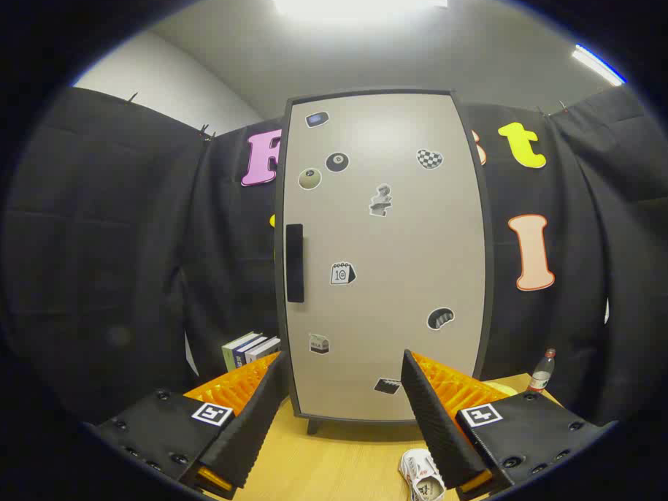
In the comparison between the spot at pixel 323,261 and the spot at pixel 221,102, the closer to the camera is the spot at pixel 323,261.
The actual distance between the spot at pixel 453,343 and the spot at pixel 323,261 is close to 28.2 centimeters.
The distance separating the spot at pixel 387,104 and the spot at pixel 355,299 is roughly 44.5 centimeters.
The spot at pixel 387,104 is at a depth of 39.4 centimeters.
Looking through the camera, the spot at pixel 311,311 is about 40.9 centimeters away.
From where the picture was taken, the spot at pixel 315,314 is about 40.7 centimeters away.
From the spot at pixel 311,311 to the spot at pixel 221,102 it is 192.6 centimeters.
